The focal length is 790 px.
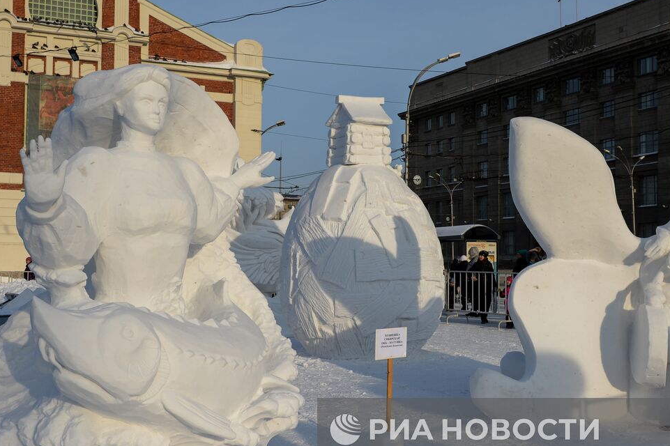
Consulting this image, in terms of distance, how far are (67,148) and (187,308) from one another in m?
1.26

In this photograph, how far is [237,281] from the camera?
5.19m

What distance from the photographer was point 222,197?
16.2 feet

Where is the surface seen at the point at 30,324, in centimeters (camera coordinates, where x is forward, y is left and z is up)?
(466, 181, -60)

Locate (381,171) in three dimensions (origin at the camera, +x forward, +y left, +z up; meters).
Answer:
(10.02, -0.58, 0.65)

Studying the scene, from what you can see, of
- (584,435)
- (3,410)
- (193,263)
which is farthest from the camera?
(584,435)

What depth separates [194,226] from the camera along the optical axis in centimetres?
469

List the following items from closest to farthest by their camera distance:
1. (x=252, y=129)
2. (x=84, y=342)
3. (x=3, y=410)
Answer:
(x=84, y=342) → (x=3, y=410) → (x=252, y=129)

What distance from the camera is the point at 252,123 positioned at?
28055 mm

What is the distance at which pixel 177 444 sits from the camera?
4.14 m

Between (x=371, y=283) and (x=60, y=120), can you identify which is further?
(x=371, y=283)

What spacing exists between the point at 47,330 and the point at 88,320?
0.62 feet

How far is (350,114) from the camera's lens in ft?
33.8

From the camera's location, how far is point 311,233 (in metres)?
9.51

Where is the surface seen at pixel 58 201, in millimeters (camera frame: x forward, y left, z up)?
(3863, 1360, 105)

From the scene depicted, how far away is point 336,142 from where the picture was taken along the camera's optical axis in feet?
34.7

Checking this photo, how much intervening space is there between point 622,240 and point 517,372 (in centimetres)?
142

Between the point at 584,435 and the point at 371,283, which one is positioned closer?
the point at 584,435

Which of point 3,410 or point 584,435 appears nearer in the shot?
point 3,410

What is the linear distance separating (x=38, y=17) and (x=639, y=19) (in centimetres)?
2377

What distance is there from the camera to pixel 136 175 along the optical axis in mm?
4388

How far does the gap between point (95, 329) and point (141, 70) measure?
1622 mm

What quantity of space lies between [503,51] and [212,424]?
1517 inches
